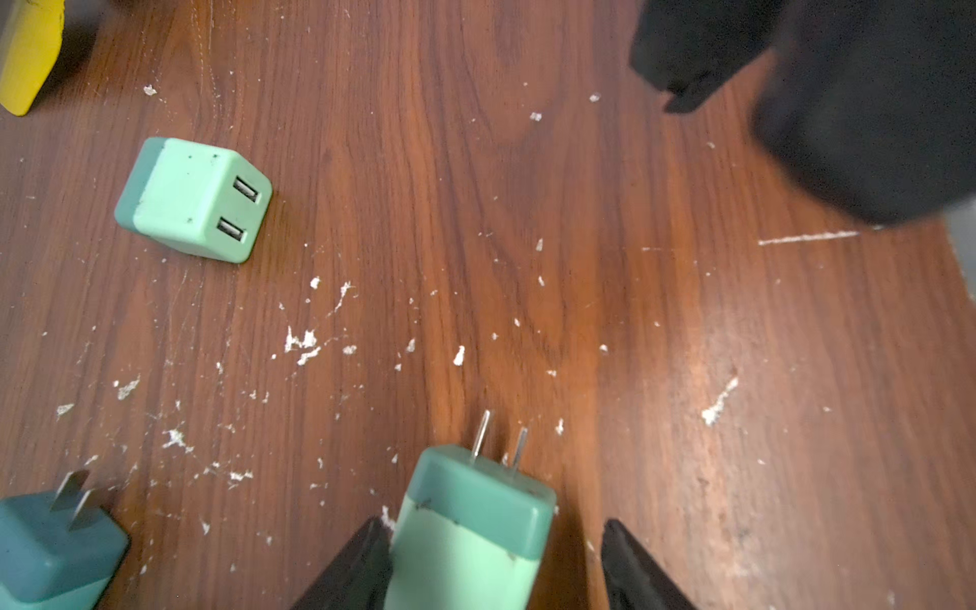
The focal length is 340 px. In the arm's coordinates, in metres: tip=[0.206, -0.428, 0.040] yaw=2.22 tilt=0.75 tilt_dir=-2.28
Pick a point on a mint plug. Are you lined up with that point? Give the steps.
Mint plug: pixel (470, 528)
Spot straight below the gripper: (489, 525)
Error right in the picture ≈ -0.004 m
Error up in the picture ≈ 0.000 m
Picture right, in the arm's axes = (cos(yaw), sin(yaw)) = (cos(2.22), sin(2.22)) = (-0.605, 0.797)
Picture up, in the arm's axes = (-sin(yaw), cos(yaw)) = (-0.797, -0.605)
Move = error right * picture right + error up * picture up = -0.004 * (-0.605, 0.797) + 0.000 * (-0.797, -0.605) = (0.002, -0.003) m
New position = tip + move = (0.206, -0.428) + (0.002, -0.003) = (0.208, -0.431) m
Length of the move = sqrt(0.002^2 + (-0.003)^2) = 0.004 m
Lined up (within 0.02 m)? 0.004 < 0.02, so yes
